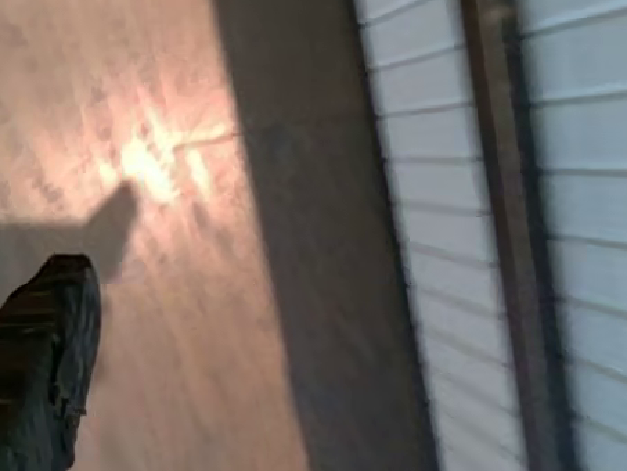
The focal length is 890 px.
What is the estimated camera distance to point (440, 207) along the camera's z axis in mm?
377

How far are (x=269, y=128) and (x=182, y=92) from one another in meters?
0.055

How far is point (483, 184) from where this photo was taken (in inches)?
11.95

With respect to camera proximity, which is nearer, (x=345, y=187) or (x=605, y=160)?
(x=605, y=160)

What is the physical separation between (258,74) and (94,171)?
111 millimetres

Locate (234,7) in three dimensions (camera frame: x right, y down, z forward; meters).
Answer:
(-0.046, -0.130, 0.530)

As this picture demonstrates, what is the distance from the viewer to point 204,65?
0.528 meters

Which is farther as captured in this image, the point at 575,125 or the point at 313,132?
the point at 313,132

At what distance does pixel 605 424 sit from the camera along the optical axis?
27.9cm

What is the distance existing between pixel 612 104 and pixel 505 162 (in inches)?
1.91

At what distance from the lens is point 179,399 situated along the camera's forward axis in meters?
0.539

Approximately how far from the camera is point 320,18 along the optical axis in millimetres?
542

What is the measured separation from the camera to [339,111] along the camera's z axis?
550 mm

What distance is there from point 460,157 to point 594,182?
8.6cm

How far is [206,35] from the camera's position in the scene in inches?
20.75

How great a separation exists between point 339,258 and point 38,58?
8.22 inches

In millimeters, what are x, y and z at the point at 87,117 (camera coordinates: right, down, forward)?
(-128, -66, 514)

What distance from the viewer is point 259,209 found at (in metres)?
0.543

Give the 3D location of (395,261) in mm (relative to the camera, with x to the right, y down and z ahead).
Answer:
(51, 17, 566)

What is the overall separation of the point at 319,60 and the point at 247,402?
0.699 ft
